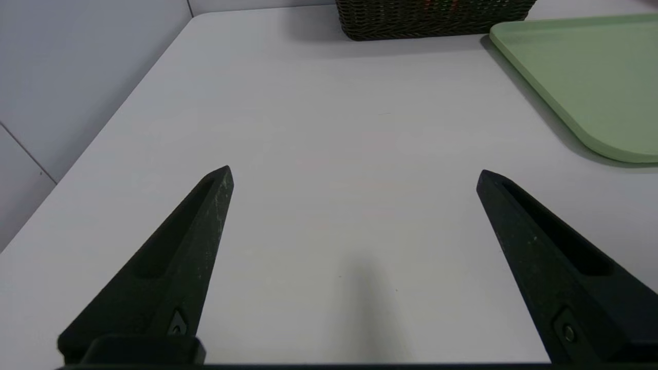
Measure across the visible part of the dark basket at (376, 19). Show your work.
True span ~ 23.3 cm
Opposite edges: (340, 20), (520, 20)
Span in pixels = 520 - 340 = 180 px
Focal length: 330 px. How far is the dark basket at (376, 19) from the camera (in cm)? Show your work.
Distance = focal length * true span / span in pixels = 330 * 23.3 / 180 = 42.7 cm
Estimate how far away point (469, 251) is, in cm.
19.9
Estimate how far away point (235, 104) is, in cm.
33.8
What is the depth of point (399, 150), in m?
0.270
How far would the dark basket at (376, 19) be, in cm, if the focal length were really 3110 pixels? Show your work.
Distance = focal length * true span / span in pixels = 3110 * 23.3 / 180 = 402.6 cm
